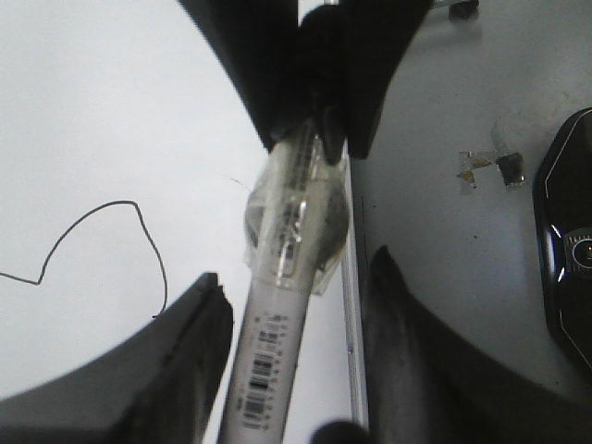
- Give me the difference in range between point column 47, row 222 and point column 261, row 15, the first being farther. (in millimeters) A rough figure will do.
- About 209 millimetres.
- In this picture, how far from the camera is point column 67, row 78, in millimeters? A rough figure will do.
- About 316 millimetres.
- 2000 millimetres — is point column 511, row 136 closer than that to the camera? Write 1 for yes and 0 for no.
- 1
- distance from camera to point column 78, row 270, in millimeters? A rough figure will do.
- About 305 millimetres.
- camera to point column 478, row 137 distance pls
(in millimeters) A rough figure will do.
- About 1037 millimetres.
